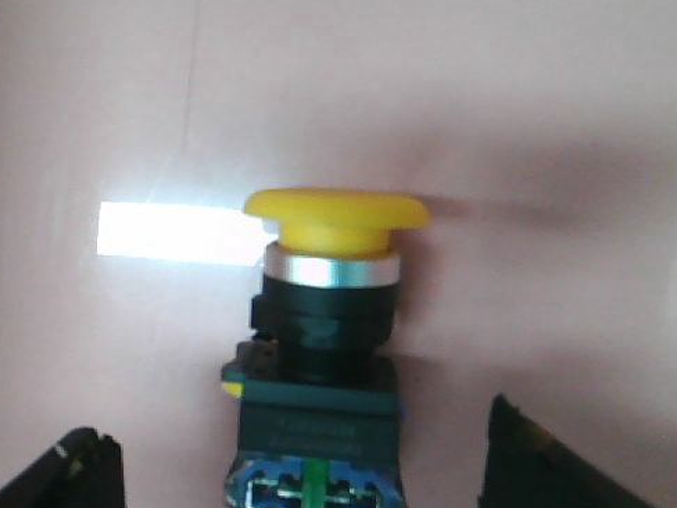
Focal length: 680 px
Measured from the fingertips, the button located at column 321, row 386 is 2.2 cm away.
